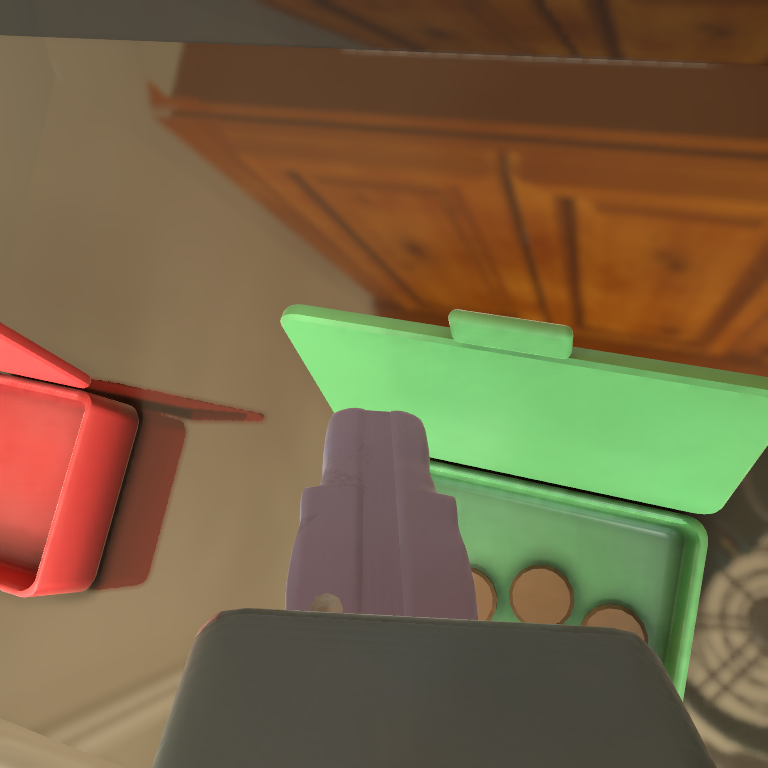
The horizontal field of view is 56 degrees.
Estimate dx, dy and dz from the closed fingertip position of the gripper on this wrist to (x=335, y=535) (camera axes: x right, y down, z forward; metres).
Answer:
(-0.005, 0.010, -0.054)

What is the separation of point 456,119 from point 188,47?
6.28 inches

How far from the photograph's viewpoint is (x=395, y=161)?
347 millimetres

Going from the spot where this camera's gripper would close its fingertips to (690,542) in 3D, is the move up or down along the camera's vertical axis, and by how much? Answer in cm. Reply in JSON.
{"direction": "down", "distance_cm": 4.3}

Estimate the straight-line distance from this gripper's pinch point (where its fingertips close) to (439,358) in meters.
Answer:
0.04

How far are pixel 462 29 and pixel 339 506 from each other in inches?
11.81

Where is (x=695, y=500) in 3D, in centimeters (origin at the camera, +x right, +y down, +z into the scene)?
(10.0, 3.7, 23.2)

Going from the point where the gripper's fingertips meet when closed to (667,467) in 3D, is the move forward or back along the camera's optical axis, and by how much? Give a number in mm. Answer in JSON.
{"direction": "forward", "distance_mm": 47}

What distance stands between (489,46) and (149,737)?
1.157 ft

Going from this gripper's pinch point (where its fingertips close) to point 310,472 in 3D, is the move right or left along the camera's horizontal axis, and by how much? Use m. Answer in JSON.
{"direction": "left", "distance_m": 0.031}

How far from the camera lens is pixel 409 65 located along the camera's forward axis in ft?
1.17

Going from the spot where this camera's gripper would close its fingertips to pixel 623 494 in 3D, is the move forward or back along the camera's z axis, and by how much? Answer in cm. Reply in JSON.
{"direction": "forward", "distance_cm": 7.8}

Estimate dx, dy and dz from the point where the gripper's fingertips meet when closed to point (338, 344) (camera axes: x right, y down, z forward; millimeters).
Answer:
(-11, -25, 37)

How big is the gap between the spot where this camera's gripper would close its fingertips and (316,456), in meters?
0.16

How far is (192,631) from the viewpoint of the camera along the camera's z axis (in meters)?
0.33

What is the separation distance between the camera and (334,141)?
14.09 inches

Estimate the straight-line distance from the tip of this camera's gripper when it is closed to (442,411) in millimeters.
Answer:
62

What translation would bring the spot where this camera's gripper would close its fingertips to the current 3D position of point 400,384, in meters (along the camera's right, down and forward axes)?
(0.007, -0.013, 0.049)

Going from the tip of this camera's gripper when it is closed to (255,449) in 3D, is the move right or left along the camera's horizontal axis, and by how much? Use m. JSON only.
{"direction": "left", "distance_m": 0.057}

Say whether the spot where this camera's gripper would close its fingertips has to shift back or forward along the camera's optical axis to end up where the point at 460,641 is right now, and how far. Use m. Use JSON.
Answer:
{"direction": "back", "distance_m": 0.121}
